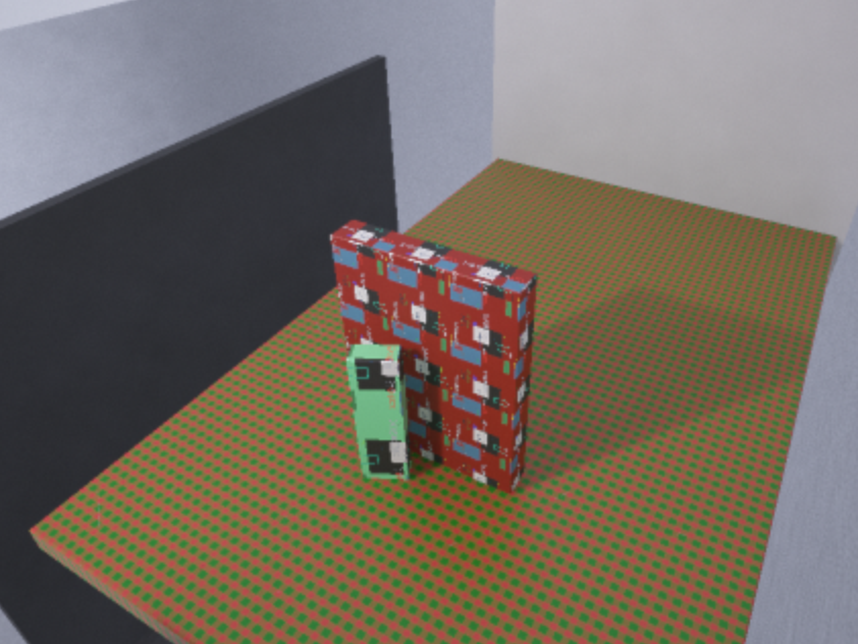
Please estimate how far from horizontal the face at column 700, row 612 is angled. 0°
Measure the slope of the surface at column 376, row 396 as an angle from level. 90°
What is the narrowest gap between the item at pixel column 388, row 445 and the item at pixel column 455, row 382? 1.1 cm
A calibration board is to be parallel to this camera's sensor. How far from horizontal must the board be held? 52°
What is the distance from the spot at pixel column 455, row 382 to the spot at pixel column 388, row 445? 9.2 cm
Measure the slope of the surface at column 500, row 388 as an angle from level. 90°
